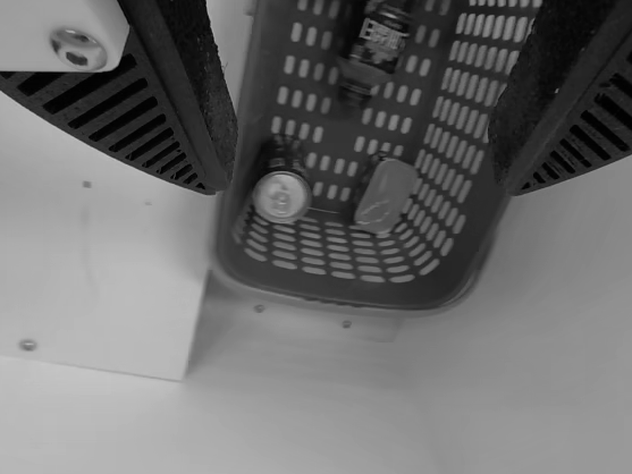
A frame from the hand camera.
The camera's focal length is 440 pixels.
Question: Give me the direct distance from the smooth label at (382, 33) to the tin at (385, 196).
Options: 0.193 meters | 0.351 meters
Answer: 0.193 meters

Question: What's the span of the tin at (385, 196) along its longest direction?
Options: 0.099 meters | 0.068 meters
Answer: 0.099 meters

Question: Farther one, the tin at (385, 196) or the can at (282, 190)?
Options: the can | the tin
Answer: the tin

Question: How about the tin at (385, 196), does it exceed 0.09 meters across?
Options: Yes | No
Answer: No

